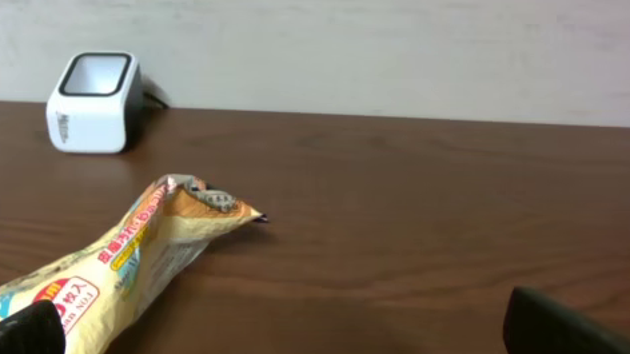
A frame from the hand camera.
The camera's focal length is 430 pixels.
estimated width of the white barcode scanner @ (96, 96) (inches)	4.1
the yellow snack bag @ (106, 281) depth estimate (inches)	9.3
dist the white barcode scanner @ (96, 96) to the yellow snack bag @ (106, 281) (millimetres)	301
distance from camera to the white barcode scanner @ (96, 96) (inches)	18.8
